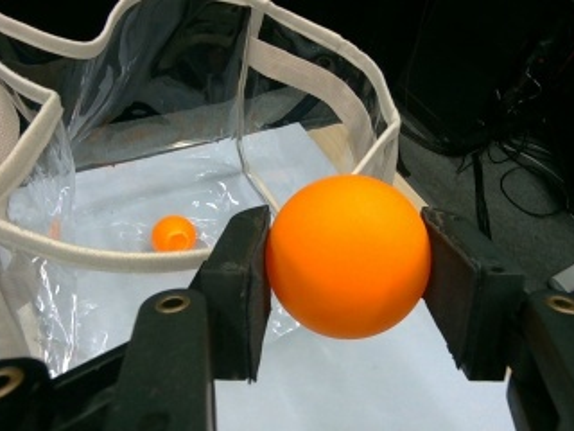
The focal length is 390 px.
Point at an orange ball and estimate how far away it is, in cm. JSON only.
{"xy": [173, 236], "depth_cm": 35.3}
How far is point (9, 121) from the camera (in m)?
0.246
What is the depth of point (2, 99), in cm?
24.3
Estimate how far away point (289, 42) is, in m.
0.316
